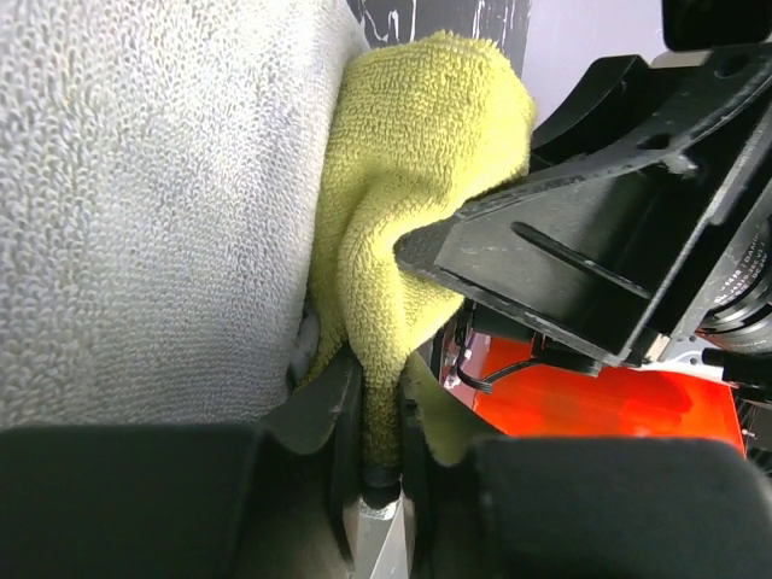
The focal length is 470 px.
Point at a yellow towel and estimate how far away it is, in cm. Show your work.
Location: (432, 121)
Edges: (367, 464), (450, 35)
Apparent span = √((450 - 367)² + (464 - 35)²) = 437 px
True span ≈ 11.1 cm
Distance = focal length × true span / apparent span = 470 × 11.1 / 437 = 11.9 cm
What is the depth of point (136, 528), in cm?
3.0
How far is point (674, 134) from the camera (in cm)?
13.2
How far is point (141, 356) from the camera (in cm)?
9.0
